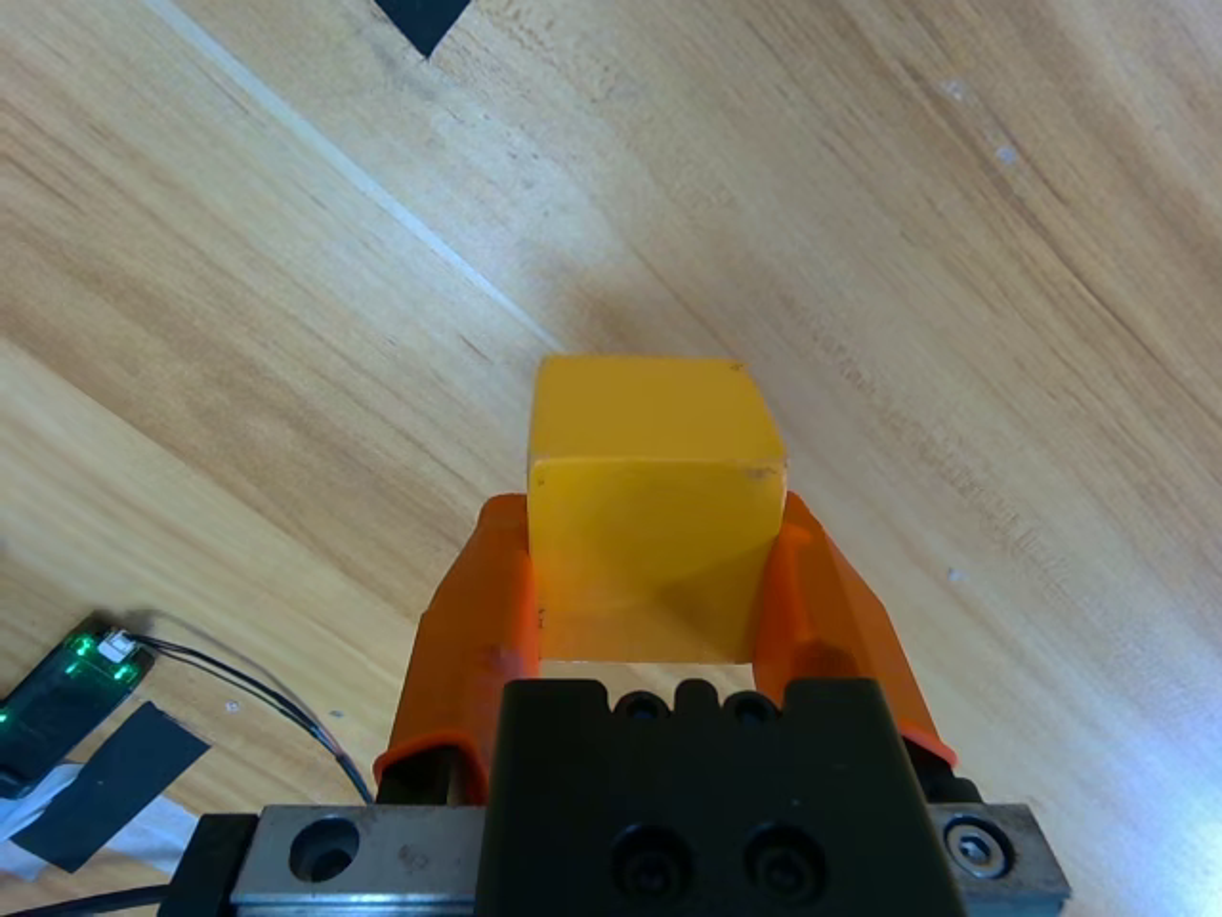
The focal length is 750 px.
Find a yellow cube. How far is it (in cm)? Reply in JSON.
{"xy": [655, 491], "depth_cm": 11.7}
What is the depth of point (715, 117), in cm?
16.2
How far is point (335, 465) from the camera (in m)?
0.197
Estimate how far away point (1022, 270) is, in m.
0.175
